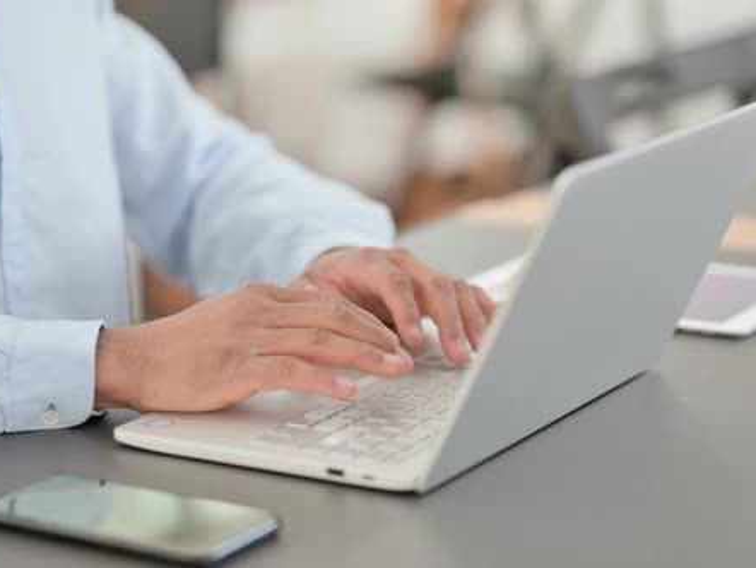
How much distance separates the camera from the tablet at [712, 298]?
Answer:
186 centimetres
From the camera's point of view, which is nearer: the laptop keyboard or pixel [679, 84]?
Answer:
the laptop keyboard
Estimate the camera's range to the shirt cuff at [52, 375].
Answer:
157 centimetres
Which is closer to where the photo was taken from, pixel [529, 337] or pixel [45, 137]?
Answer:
pixel [529, 337]
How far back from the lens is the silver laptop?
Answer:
143 centimetres
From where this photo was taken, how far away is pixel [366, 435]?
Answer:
149 centimetres
